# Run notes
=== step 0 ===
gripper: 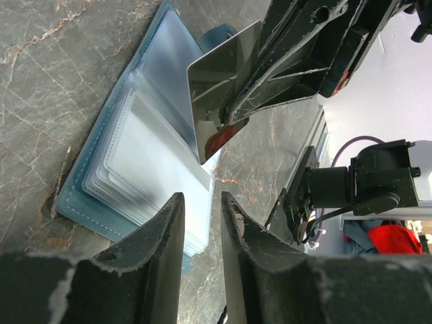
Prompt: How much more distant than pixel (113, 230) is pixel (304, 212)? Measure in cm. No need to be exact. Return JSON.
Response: {"answer_cm": 27}

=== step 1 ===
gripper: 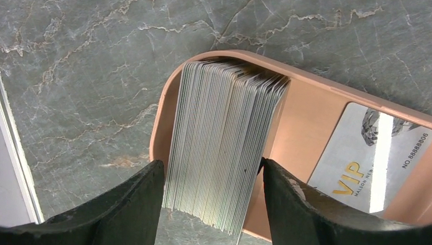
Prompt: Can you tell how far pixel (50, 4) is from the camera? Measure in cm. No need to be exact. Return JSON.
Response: {"answer_cm": 20}

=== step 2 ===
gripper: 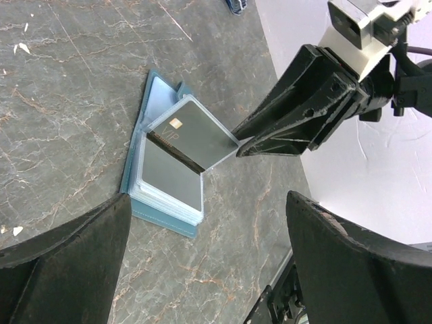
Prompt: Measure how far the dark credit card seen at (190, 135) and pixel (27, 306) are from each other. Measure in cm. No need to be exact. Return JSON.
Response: {"answer_cm": 23}

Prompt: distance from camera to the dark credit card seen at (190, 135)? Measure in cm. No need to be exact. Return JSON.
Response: {"answer_cm": 29}

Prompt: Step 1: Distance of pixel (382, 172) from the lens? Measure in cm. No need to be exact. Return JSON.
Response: {"answer_cm": 17}

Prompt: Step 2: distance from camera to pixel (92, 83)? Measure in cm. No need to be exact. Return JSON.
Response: {"answer_cm": 25}

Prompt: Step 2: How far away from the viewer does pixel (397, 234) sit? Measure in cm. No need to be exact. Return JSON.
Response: {"answer_cm": 69}

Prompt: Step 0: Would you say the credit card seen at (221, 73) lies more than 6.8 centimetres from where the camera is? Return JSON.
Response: {"answer": true}

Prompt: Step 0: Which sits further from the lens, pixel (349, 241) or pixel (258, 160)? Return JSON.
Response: {"answer": "pixel (349, 241)"}

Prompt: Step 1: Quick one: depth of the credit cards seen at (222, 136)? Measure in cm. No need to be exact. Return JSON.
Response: {"answer_cm": 13}

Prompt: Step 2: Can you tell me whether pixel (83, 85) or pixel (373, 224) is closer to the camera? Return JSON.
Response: {"answer": "pixel (83, 85)"}

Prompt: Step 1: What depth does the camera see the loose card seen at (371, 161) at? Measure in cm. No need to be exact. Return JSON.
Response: {"answer_cm": 17}

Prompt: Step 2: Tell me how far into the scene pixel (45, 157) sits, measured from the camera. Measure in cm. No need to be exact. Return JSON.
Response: {"answer_cm": 20}

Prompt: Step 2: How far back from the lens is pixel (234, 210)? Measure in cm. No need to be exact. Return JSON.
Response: {"answer_cm": 40}

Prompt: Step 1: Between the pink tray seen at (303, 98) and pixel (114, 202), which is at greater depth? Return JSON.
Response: {"answer": "pink tray seen at (303, 98)"}

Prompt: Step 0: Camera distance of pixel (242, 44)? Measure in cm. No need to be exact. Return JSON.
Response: {"answer_cm": 15}

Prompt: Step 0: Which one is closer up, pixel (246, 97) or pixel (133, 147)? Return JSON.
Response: {"answer": "pixel (133, 147)"}

